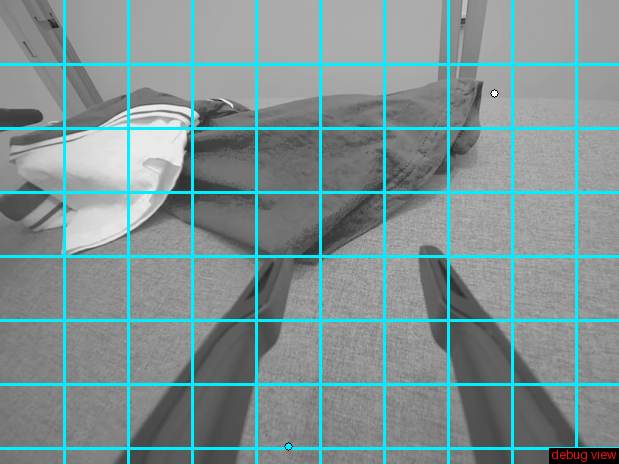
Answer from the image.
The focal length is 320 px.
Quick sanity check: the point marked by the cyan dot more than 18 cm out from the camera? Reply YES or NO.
NO

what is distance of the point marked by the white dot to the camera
About 59.9 cm from the camera.

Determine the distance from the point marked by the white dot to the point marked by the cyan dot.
70.4 cm or so.

